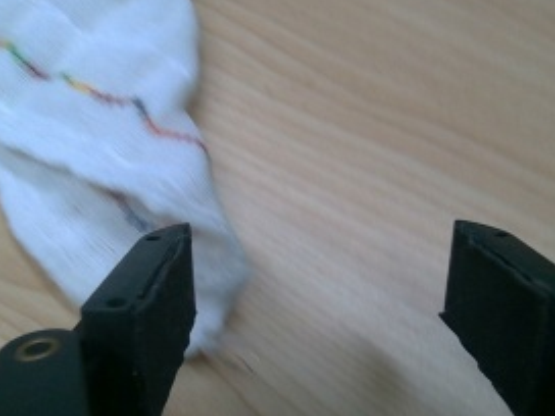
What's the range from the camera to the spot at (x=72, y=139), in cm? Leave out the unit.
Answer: 14.7
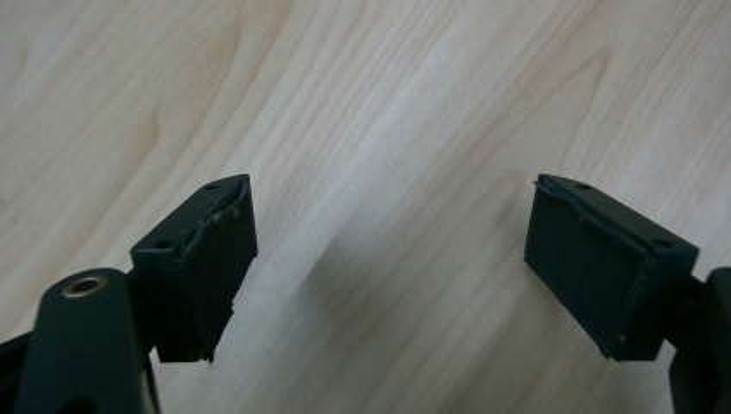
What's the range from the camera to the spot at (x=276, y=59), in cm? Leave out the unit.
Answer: 14.7
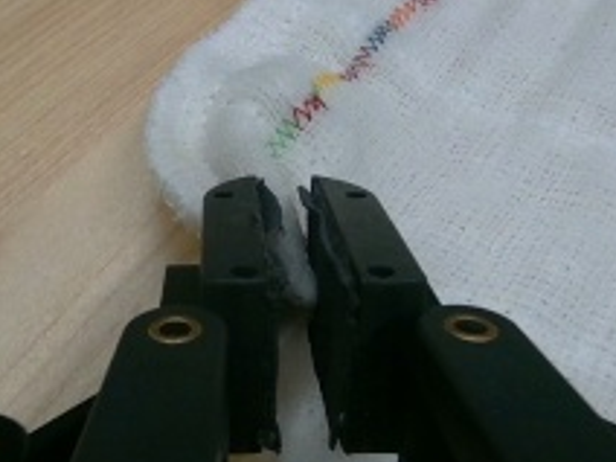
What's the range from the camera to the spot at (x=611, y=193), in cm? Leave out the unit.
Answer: 12.9
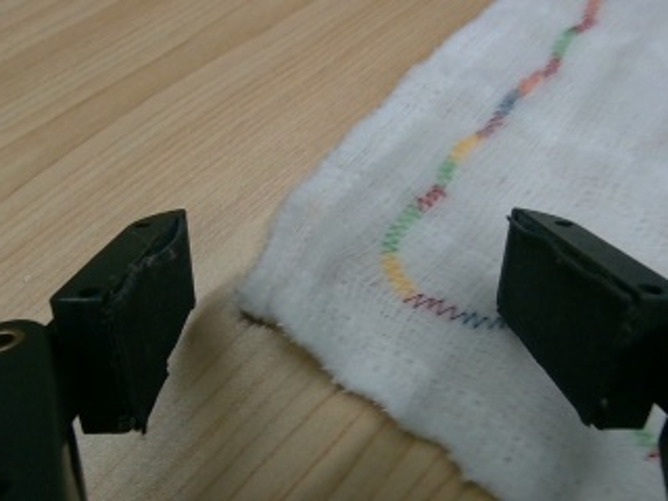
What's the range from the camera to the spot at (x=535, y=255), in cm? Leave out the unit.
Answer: 8.6
